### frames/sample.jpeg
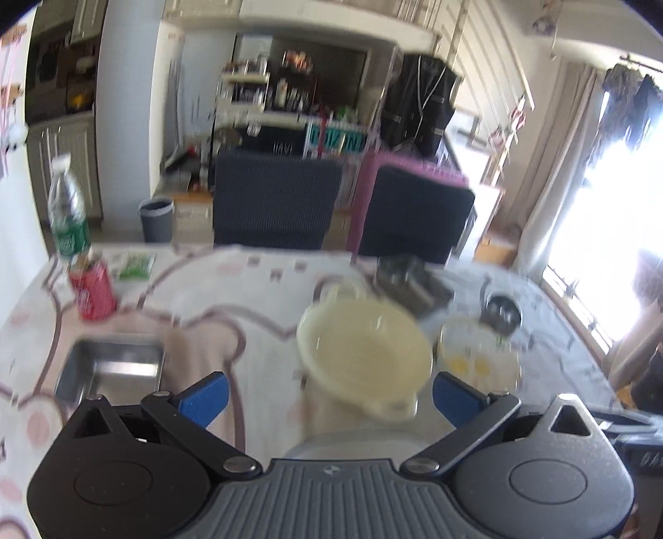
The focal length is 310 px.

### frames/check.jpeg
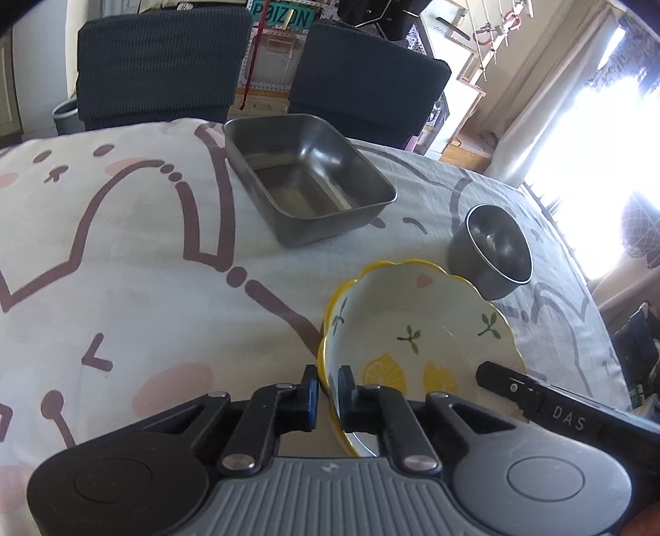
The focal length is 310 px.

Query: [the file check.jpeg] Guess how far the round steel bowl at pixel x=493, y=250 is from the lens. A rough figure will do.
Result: The round steel bowl at pixel x=493, y=250 sits about 31 cm away.
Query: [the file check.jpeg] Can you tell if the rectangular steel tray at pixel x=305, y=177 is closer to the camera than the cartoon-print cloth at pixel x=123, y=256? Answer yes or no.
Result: no
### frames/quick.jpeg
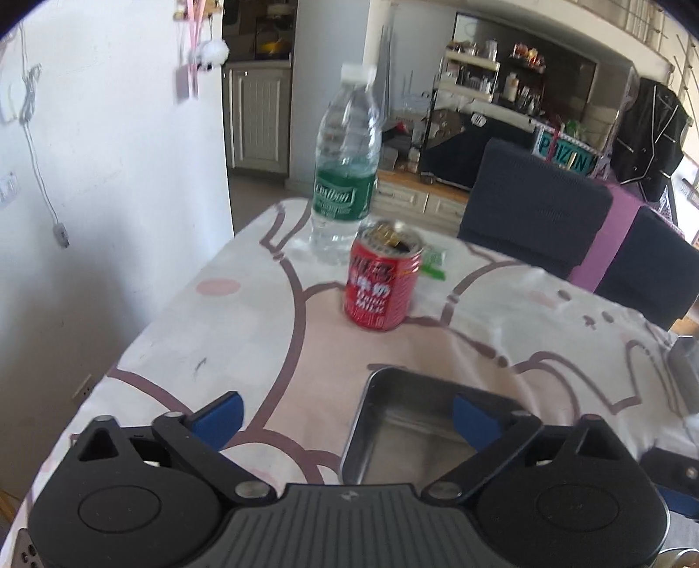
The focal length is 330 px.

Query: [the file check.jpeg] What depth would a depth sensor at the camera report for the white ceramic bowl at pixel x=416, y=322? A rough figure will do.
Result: Close to 20 cm.
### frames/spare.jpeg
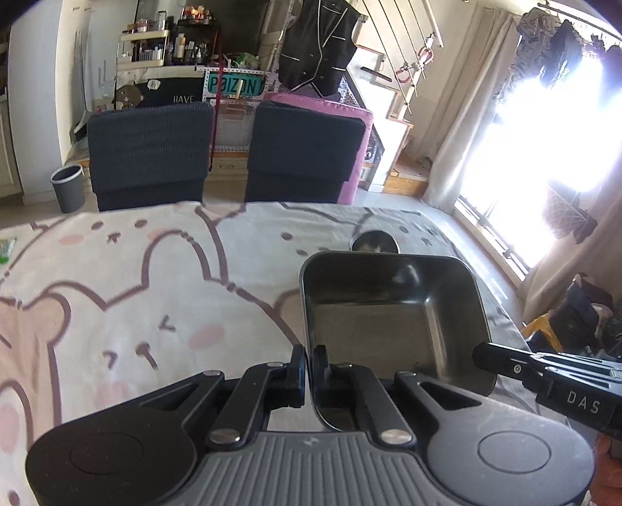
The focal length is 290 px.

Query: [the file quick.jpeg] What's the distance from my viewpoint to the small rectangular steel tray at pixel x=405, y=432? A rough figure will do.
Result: About 25 cm.
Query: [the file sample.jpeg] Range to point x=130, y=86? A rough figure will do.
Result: It's about 126 cm away.
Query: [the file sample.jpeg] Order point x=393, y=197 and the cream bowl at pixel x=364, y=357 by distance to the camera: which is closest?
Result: The cream bowl at pixel x=364, y=357 is closest.
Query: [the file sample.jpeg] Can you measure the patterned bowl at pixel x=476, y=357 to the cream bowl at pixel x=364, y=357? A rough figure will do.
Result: Looks like 20 cm.
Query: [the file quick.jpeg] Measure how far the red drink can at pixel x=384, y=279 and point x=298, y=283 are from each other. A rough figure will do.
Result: About 12 cm apart.
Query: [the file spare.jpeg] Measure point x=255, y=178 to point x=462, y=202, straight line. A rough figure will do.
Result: roughly 243 cm
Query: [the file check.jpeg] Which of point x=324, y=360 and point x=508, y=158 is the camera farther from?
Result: Point x=508, y=158 is more distant.
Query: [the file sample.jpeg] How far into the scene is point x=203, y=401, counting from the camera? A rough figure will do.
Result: Somewhere near 11 cm.
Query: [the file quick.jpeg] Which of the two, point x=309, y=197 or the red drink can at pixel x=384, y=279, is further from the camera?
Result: The farther one is point x=309, y=197.
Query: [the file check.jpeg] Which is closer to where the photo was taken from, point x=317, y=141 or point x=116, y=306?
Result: It looks like point x=116, y=306 is nearer.
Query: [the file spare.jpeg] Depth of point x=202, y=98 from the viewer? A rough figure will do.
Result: Close to 149 cm.
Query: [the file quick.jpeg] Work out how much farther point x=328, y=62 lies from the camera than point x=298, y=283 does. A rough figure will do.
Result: by 108 cm
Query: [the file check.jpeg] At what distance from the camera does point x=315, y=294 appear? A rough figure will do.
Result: Somewhere near 21 cm.
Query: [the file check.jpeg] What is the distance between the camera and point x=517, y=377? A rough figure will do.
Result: The depth is 16 cm.
